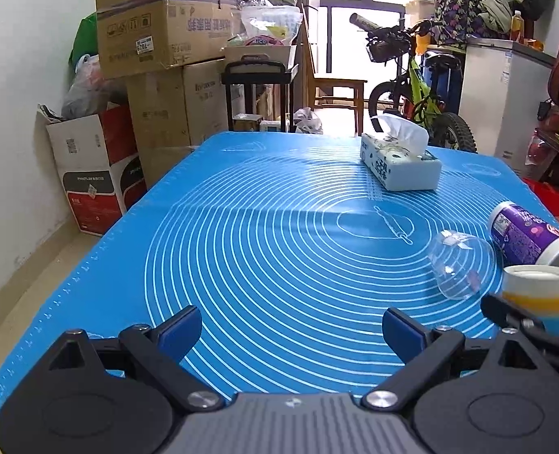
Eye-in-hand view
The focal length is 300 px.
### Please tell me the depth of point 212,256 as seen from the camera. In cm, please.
31.7 centimeters.

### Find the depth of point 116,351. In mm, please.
83 millimeters.

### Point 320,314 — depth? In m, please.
0.248 meters.

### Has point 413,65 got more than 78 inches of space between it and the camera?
Nope.

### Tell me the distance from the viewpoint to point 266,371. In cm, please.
20.5 centimeters.

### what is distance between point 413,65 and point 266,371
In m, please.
1.451 meters.

